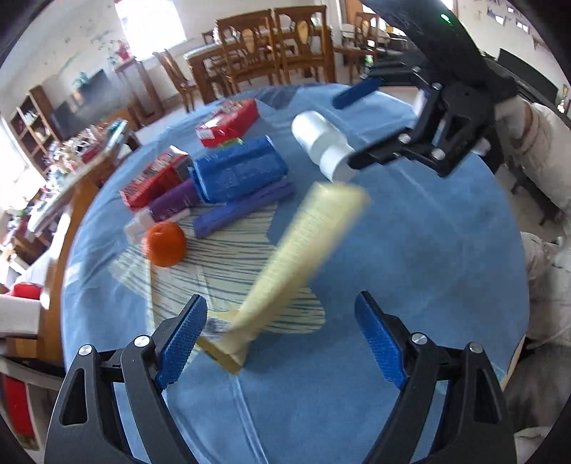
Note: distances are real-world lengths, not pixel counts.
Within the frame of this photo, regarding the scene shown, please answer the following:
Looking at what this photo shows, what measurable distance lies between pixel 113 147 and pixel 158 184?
177.9cm

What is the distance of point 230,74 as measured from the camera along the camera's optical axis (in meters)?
1.40

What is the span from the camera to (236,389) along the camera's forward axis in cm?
9.7

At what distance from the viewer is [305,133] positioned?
0.523 feet

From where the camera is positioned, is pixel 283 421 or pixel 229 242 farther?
pixel 229 242

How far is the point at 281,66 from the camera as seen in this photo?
4.833 ft

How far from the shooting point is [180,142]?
260 millimetres

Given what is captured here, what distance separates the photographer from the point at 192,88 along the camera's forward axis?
1.64 meters

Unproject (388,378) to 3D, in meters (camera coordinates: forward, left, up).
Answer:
(0.062, -0.040, -0.052)

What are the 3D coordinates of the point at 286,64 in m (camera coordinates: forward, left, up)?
(1.444, -0.040, 1.486)

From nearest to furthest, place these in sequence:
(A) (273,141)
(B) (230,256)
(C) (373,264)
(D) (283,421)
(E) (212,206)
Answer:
(D) (283,421)
(C) (373,264)
(B) (230,256)
(E) (212,206)
(A) (273,141)

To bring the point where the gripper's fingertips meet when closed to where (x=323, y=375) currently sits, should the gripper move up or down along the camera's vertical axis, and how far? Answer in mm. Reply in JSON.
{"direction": "down", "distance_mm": 35}

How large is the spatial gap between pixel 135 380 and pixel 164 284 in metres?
0.10

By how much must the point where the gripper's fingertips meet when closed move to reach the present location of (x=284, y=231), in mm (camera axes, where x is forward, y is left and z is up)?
(19, -2, 40)

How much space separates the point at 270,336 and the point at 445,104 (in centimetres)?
16.7

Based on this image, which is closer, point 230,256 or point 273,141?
point 230,256

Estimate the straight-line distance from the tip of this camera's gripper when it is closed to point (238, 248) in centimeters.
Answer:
4.4

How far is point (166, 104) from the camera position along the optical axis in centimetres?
251.9

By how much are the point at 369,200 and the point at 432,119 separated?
77 millimetres

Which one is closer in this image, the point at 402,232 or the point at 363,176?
the point at 402,232

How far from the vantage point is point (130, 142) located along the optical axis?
167.9 cm

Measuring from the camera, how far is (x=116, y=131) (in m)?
1.38

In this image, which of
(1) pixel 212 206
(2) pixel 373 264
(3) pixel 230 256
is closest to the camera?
(2) pixel 373 264

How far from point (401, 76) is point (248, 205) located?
0.17 m

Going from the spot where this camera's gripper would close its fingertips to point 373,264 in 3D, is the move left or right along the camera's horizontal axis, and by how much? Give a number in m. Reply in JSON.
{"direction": "right", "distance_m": 0.056}

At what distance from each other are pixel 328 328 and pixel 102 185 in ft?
6.73

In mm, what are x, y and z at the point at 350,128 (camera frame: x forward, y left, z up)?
(208, -75, 119)
